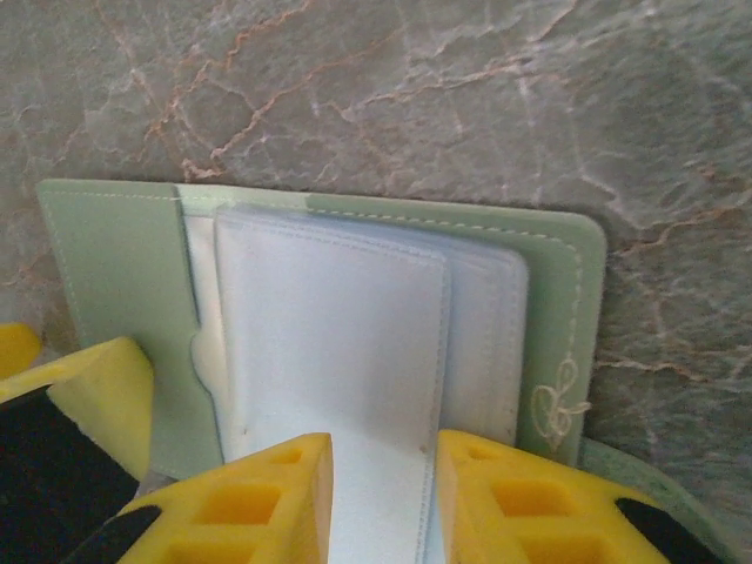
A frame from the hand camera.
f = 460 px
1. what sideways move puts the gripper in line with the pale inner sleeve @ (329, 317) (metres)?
0.011 metres left to line up with the pale inner sleeve @ (329, 317).
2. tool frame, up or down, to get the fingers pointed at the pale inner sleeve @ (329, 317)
To aim directly at the pale inner sleeve @ (329, 317), the end effector must shift, in its own frame, up.
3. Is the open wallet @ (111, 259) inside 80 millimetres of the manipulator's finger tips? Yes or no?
No.
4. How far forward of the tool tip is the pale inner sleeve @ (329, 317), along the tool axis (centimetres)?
About 1.3 centimetres, forward only.
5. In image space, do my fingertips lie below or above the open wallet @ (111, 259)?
In the camera image, the fingertips are below the open wallet @ (111, 259).
